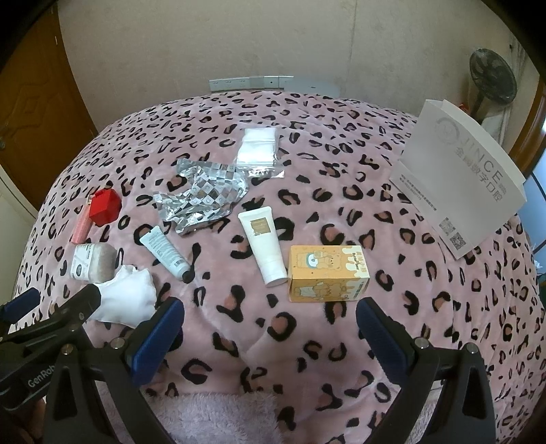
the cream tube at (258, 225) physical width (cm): 3.2
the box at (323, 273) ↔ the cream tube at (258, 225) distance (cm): 10.7
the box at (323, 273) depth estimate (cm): 19.5
